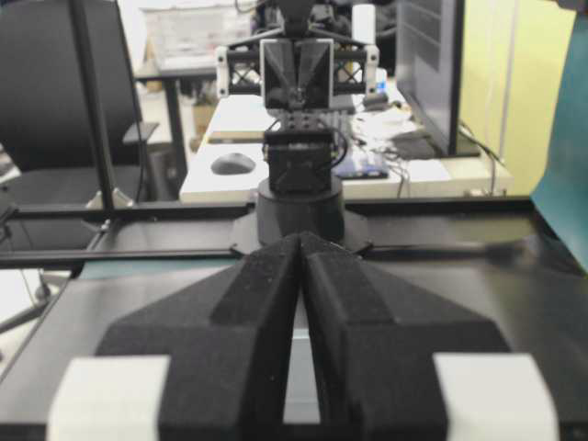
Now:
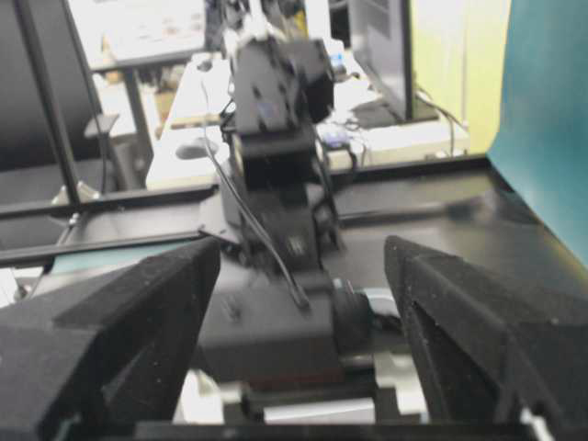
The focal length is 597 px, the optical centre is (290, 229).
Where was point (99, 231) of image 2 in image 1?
[130, 240]
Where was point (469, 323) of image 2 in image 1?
on the gripper
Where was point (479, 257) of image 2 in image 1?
[517, 304]
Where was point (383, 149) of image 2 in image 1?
[421, 181]
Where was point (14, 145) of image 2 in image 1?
[52, 145]
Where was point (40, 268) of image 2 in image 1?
[68, 272]
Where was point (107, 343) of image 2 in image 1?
on the gripper
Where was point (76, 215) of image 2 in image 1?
[108, 221]
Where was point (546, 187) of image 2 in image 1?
out of view
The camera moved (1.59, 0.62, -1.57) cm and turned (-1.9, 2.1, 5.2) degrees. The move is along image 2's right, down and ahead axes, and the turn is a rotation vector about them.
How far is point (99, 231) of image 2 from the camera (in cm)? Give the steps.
In image 1: (130, 240)
Lens distortion: small
Without the rotation = (130, 240) rotated by (1.9, -2.1, -5.2) degrees = (107, 236)
Shift in x = 107 - 99 = 8 px, too small to triangulate
Estimated depth ~ 83.7 cm
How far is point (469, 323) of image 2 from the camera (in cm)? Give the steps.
In image 1: it moves with the camera, so can't triangulate
Estimated depth ~ 9.6 cm
